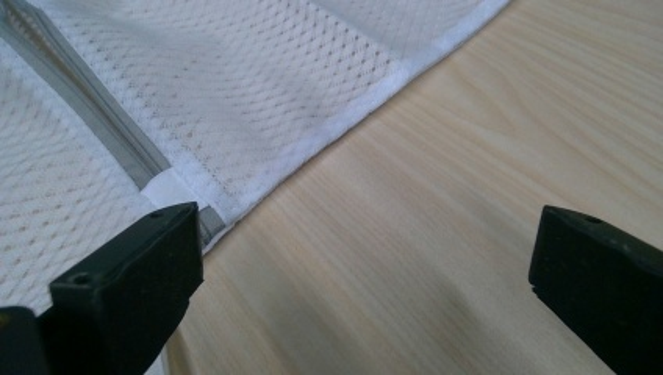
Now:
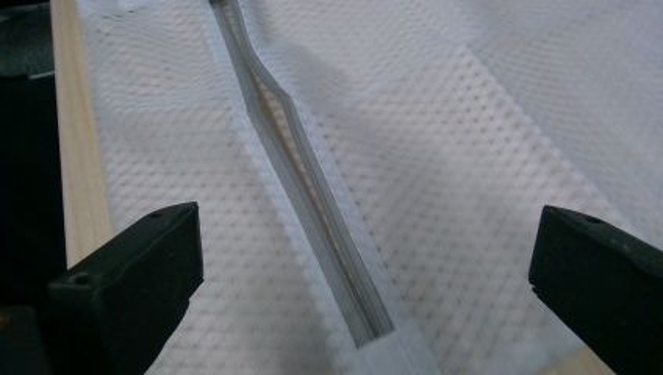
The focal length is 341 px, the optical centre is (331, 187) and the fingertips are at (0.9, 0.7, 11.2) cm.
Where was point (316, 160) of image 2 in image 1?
[79, 56]
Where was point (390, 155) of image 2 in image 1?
[165, 47]
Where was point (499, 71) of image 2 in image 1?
out of view
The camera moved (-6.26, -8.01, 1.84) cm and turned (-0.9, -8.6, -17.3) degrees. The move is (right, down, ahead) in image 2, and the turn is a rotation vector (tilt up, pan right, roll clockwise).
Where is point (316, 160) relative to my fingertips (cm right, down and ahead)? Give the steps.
Same point in image 1: (79, 56)
Lens distortion: small
Without the rotation = (79, 56) rotated by (0.9, 8.6, 17.3) degrees = (194, 4)
Shift in y = 4 − 160 = -156 px
Pixels from centre = 4 − 187 = -183 px
Depth = (focal length × move down − pixels from centre × move ahead) ÷ shift = (341 × (-8.01) − (-183) × 1.84) ÷ (-156) = (-2731.41 − (-336.72)) ÷ (-156) = -2394.69 ÷ (-156) = 15.4 cm
Right of the camera = (x − centre x) × depth ÷ focal length = (316 − 331) × 15.4 ÷ 341 = -0.7 cm
Down from the camera = (y − centre y) × depth ÷ focal length = (160 − 187) × 15.4 ÷ 341 = -1.2 cm
Offset = (right, down, depth) − fingertips = (-0.7, -1.2, 15.4) − (0.9, 0.7, 11.2) = (-1.6, -1.9, 4.2) cm
Between the fingers? no
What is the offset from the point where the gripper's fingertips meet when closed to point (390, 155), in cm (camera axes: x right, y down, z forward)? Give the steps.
Same point in image 1: (165, 47)
Lens distortion: small
Without the rotation = (165, 47) rotated by (0.9, 8.6, 17.3) degrees = (269, 14)
Shift in y = 14 − 155 = -141 px
Pixels from centre = 14 − 187 = -173 px
Depth = (focal length × move down − pixels from centre × move ahead) ÷ shift = (341 × (-8.01) − (-173) × 1.84) ÷ (-141) = (-2731.41 − (-318.32)) ÷ (-141) = -2413.09 ÷ (-141) = 17.1 cm
Right of the camera = (x − centre x) × depth ÷ focal length = (390 − 331) × 17.1 ÷ 341 = 3.0 cm
Down from the camera = (y − centre y) × depth ÷ focal length = (155 − 187) × 17.1 ÷ 341 = -1.6 cm
Offset = (right, down, depth) − fingertips = (3.0, -1.6, 17.1) − (0.9, 0.7, 11.2) = (2.1, -2.3, 5.9) cm
Between the fingers? no
